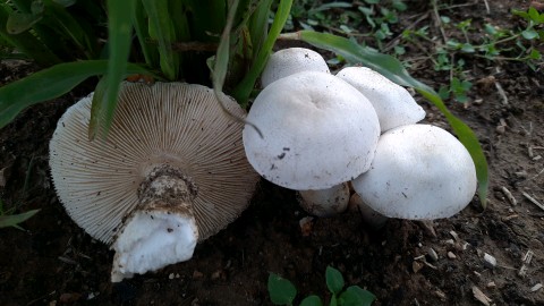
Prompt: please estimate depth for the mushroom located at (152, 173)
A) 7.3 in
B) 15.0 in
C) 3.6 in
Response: B

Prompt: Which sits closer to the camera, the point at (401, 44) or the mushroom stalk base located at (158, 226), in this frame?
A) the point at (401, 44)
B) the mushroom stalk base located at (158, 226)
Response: B

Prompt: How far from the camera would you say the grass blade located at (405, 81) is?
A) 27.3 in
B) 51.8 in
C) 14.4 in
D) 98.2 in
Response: C

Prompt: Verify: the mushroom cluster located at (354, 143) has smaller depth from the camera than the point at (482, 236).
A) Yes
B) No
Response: A

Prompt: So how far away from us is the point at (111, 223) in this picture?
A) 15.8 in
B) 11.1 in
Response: A

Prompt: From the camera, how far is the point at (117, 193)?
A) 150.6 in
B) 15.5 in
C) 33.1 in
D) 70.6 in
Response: B

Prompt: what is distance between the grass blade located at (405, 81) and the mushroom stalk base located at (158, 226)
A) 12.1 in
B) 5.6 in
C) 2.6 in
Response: B

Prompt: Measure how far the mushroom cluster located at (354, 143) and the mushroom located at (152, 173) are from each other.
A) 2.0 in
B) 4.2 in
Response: B

